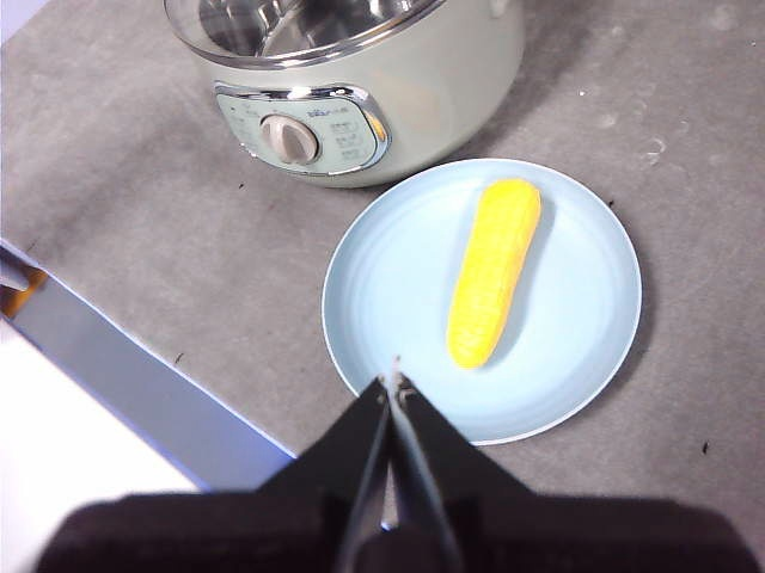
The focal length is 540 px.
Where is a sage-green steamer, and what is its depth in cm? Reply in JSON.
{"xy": [442, 90], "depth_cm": 34.9}
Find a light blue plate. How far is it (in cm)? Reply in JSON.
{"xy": [586, 336], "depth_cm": 32.7}
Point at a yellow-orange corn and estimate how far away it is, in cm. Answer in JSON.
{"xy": [493, 270], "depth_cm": 32.5}
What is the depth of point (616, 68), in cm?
42.3
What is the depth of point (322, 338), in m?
0.378
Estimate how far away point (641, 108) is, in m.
0.400
